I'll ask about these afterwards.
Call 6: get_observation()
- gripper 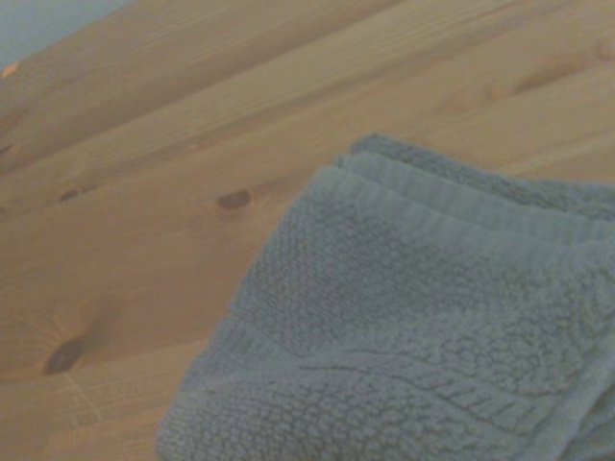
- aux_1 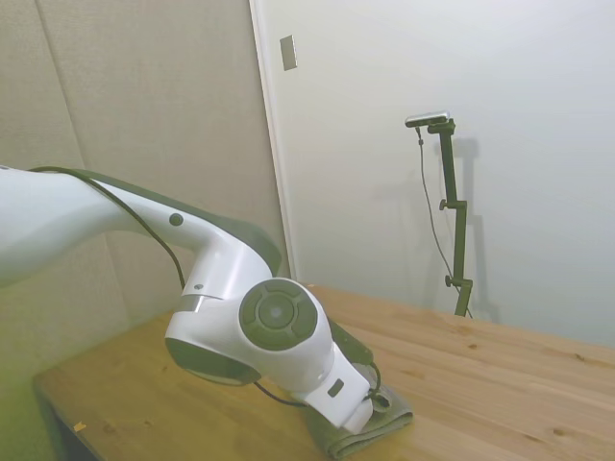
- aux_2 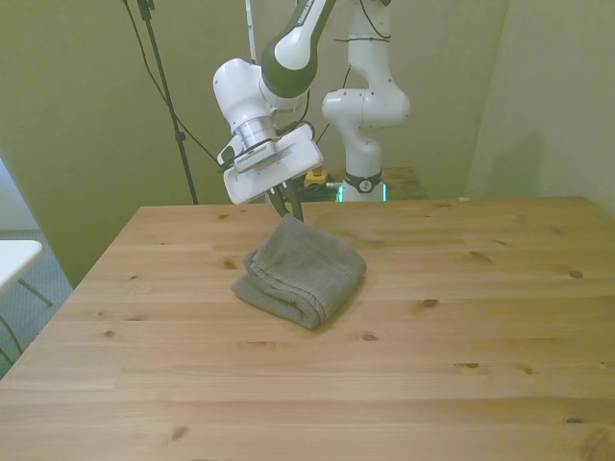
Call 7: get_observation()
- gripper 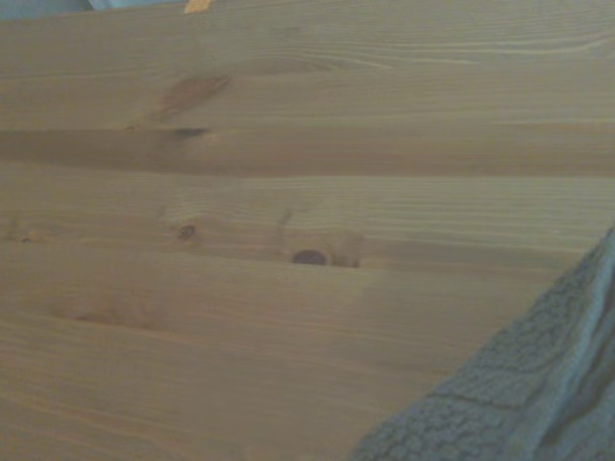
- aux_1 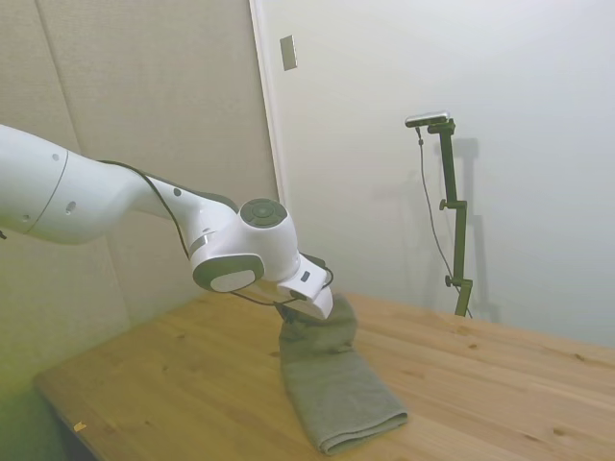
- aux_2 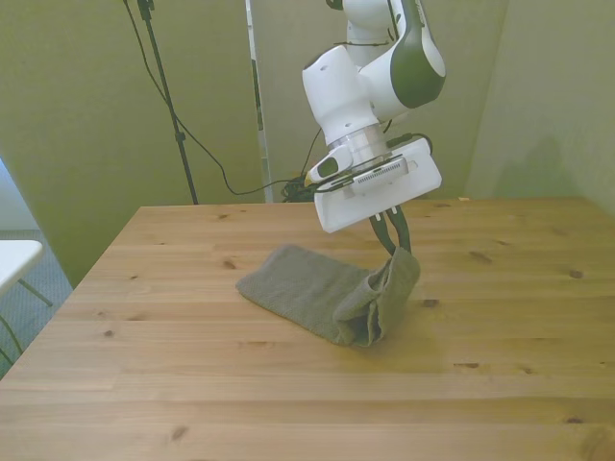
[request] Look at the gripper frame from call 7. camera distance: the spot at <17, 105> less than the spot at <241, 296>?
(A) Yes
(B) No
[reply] (B)
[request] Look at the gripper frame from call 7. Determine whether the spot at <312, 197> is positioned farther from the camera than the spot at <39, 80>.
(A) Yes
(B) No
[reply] (B)
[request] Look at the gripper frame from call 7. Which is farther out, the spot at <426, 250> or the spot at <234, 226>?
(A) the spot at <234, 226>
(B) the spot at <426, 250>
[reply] (A)
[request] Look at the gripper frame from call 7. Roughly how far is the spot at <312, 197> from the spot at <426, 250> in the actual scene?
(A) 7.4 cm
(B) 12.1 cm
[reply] (A)
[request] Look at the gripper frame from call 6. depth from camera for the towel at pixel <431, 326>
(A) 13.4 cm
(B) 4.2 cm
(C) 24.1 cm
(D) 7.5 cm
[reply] (C)
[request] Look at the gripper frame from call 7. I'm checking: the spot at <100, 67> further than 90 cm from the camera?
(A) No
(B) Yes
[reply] (A)
